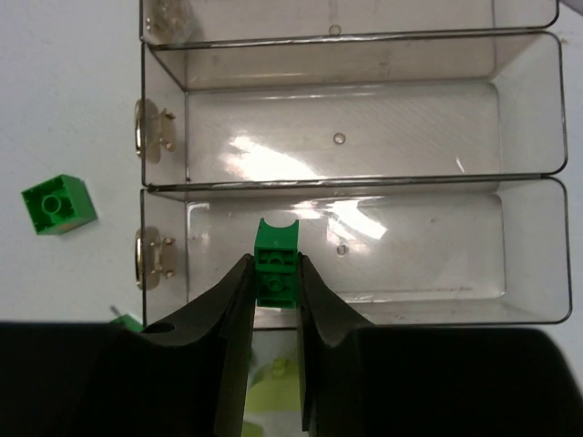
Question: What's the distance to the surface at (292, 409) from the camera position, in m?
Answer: From where the picture was taken, the surface at (292, 409) is about 0.216 meters away.

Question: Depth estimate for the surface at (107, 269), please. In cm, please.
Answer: In camera coordinates, the surface at (107, 269) has a depth of 25.6 centimeters.

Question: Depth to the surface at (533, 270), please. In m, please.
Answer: Along the camera's viewing axis, the surface at (533, 270) is 0.214 meters out.

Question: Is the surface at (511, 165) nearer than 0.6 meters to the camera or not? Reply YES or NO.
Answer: YES

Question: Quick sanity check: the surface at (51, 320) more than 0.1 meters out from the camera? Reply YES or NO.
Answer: YES

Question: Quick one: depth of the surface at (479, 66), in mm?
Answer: The surface at (479, 66) is at a depth of 230 millimeters.

